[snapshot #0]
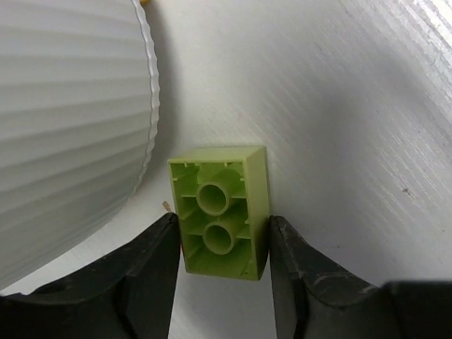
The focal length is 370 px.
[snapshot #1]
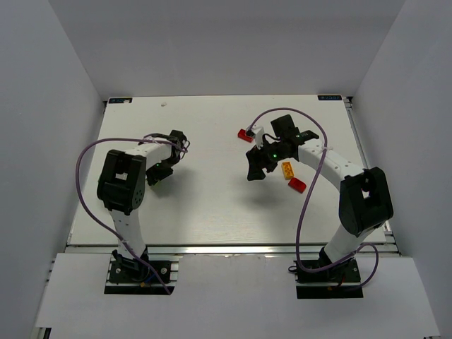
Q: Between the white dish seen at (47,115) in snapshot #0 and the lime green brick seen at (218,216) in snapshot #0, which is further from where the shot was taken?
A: the lime green brick
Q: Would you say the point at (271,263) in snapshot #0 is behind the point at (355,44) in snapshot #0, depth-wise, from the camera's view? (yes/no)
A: yes
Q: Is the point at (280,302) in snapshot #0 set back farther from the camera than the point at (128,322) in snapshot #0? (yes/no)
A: yes
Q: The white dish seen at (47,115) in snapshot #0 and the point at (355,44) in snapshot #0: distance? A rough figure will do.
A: 10 cm
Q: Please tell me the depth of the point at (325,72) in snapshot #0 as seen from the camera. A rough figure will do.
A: 13 cm
